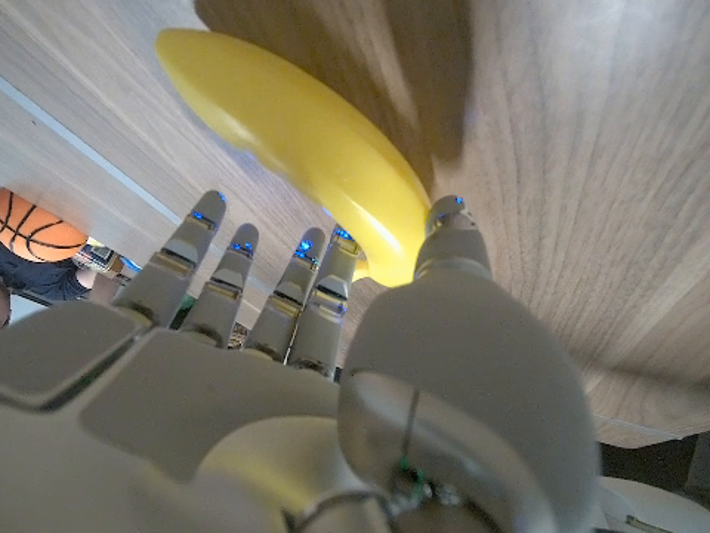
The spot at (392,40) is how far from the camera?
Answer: That's 112 millimeters.
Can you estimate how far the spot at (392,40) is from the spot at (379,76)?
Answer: My estimate is 13 millimeters.
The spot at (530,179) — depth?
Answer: About 151 millimeters.
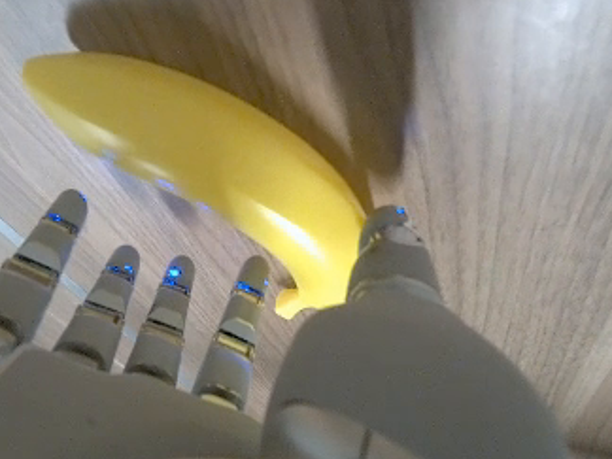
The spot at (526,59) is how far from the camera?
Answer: That's 125 millimeters.
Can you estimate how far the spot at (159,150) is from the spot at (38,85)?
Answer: My estimate is 48 millimeters.
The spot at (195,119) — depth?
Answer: About 121 millimeters.
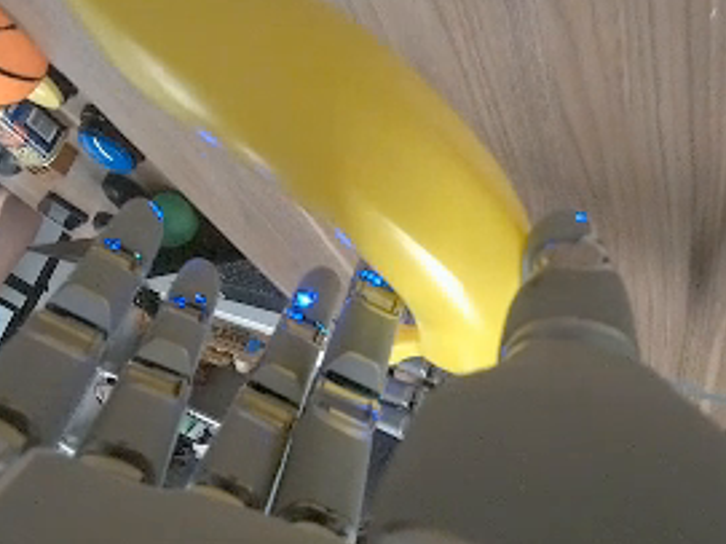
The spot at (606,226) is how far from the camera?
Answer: That's 404 millimeters.
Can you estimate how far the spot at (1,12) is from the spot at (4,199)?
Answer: My estimate is 1043 millimeters.
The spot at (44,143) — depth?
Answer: About 759 millimeters.
